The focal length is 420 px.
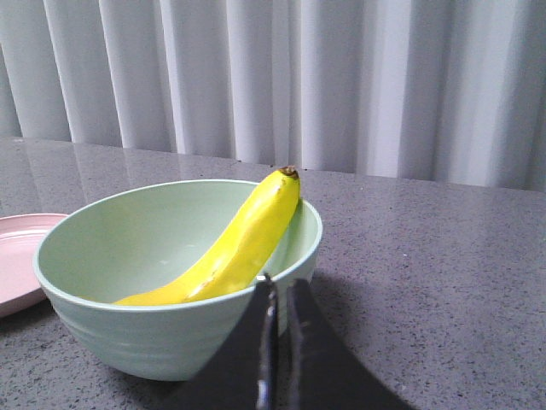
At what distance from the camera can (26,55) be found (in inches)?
35.49

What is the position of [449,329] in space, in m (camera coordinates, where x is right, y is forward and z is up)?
(0.135, 0.330, -0.104)

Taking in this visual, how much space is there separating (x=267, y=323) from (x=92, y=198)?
0.594m

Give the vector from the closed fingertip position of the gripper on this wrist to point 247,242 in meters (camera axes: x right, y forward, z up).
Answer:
(-0.022, 0.199, -0.003)

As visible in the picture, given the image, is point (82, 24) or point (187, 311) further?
point (82, 24)

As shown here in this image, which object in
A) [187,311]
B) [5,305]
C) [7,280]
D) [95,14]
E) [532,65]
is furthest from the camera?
[95,14]

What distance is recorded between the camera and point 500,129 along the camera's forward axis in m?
0.598

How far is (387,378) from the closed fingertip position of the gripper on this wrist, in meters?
0.206

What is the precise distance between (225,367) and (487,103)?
629 mm

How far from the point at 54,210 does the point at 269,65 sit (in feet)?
1.326

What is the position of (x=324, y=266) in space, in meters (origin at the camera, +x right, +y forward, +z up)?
(0.049, 0.423, -0.071)

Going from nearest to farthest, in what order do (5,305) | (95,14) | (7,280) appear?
(5,305) < (7,280) < (95,14)

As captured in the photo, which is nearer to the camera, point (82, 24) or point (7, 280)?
point (7, 280)

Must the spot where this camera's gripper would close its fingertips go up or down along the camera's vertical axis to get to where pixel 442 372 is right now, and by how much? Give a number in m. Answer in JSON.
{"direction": "down", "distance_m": 0.089}

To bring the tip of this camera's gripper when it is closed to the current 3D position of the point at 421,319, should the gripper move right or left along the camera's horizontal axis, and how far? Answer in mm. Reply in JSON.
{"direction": "right", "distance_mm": 117}

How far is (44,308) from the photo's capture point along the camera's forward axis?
0.367m

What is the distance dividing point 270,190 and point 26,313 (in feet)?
0.778

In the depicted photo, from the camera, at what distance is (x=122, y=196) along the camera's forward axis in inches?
14.32

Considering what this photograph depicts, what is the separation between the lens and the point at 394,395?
0.064 meters

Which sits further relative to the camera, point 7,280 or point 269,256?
point 7,280

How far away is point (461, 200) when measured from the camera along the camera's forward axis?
57.3 centimetres

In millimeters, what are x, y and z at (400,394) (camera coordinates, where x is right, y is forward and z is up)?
(81, 274, -128)

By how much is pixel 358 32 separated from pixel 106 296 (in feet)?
1.717

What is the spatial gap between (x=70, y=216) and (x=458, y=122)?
548mm

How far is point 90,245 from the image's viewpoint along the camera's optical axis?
1.097 ft

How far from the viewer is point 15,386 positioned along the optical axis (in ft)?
0.937

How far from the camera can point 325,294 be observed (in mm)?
377
